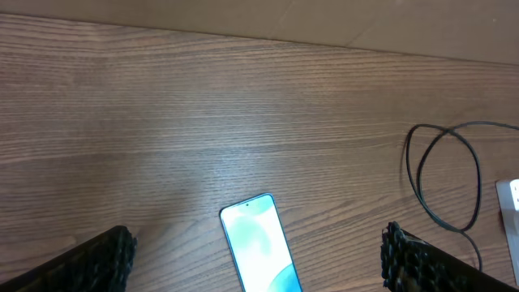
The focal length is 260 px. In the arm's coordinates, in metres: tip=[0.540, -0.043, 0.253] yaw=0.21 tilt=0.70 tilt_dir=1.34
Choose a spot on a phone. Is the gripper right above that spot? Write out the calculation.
Phone: at (253, 228)
Going straight down, the gripper lands at: (189, 204)
Offset right in the picture ≈ 0.083 m
Offset up in the picture ≈ -0.030 m
Picture right, in the arm's axes = (cos(yaw), sin(yaw)) = (cos(0.21), sin(0.21)) = (0.978, 0.208)
Picture up, in the arm's axes = (-sin(yaw), cos(yaw)) = (-0.208, 0.978)
Move = offset right × picture right + offset up × picture up = 0.083 × (0.978, 0.208) + (-0.030) × (-0.208, 0.978) = (0.087, -0.012) m
Target = tip + move = (0.540, -0.043) + (0.087, -0.012) = (0.627, -0.055) m
Length of the move = √(0.087² + (-0.012)²) = 0.088 m
Lined up (within 0.02 m)? 0.088 ≥ 0.02, so no
